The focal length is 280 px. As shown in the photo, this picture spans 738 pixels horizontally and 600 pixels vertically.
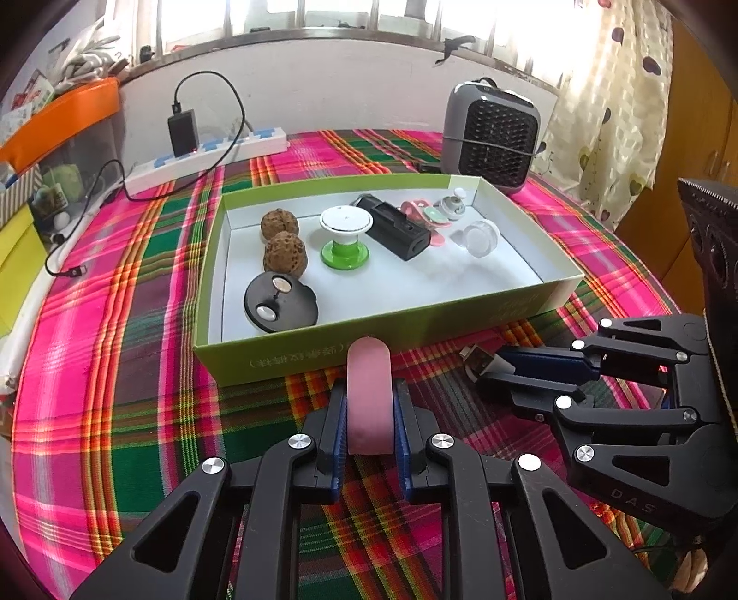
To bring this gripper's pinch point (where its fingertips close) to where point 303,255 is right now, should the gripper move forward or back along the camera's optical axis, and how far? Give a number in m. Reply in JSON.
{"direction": "forward", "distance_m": 0.039}

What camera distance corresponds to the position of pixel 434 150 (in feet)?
1.33

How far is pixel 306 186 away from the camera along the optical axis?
0.20m

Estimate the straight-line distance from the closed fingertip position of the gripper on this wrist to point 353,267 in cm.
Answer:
8.7

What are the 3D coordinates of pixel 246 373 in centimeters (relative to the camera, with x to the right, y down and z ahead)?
(-5.8, 2.8, 12.3)

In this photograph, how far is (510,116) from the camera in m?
0.22

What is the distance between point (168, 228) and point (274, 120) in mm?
362

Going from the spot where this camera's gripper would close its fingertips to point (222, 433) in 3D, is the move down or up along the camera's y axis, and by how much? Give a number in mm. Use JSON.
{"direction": "down", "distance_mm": 22}

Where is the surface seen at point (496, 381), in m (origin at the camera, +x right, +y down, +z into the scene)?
(0.061, 0.032, 0.123)

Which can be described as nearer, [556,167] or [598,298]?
[598,298]

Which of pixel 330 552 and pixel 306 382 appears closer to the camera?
pixel 330 552

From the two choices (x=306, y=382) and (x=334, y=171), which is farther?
(x=334, y=171)

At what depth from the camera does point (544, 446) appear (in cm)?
11.9

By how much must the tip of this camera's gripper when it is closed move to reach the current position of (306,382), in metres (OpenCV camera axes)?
(-0.030, -0.001, 0.005)

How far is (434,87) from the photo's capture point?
17.68 inches

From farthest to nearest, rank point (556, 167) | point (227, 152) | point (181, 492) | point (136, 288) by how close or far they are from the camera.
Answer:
point (556, 167), point (227, 152), point (136, 288), point (181, 492)

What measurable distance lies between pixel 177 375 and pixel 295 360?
73mm

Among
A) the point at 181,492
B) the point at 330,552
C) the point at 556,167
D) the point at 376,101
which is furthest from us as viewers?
the point at 556,167

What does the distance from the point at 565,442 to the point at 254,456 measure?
130 mm

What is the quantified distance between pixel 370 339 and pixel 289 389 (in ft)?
0.16

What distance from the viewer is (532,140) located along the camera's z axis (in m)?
0.24

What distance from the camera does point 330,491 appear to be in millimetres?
66

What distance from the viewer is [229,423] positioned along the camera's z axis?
117 millimetres

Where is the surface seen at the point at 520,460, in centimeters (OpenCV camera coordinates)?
(4.3, 4.2, 6.5)

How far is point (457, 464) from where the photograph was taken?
67 mm

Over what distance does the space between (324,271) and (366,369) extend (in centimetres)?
9.4

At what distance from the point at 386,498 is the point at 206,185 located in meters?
0.36
